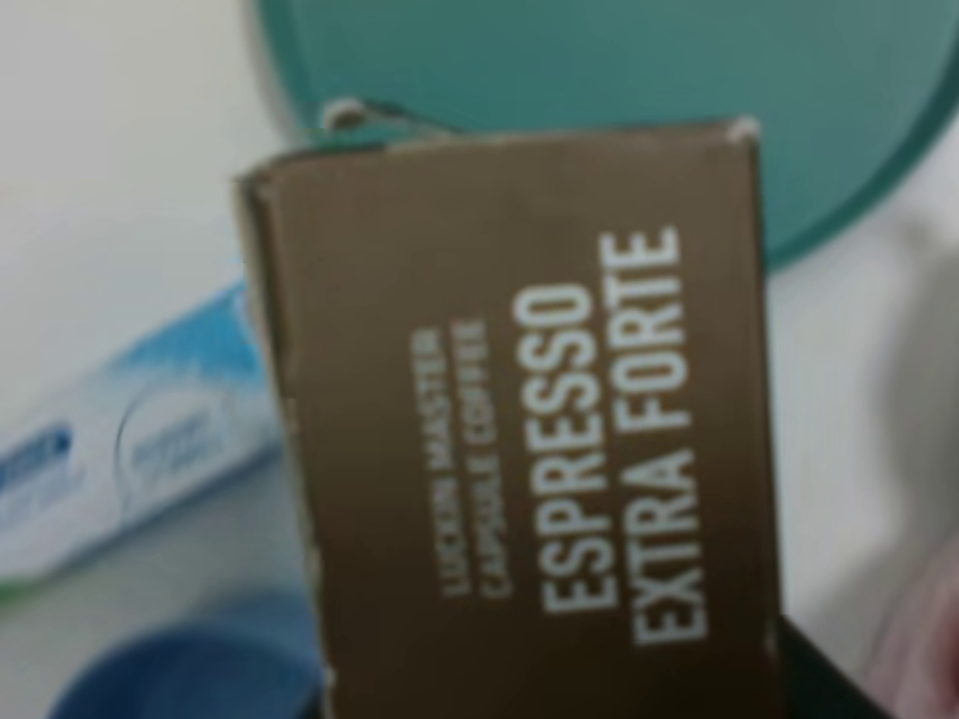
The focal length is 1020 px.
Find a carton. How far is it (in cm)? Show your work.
Pixel: (525, 456)
Edges: (300, 471), (768, 448)
Size in pixels = sqrt((768 - 300)^2 + (471 - 448)^2) = 469 px
True size ≈ 3.4 cm
Distance = focal length * true size / size in pixels = 1020 * 3.4 / 469 = 7.4 cm
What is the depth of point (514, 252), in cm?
7.2
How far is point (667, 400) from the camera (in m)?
0.07
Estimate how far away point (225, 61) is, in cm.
34.4
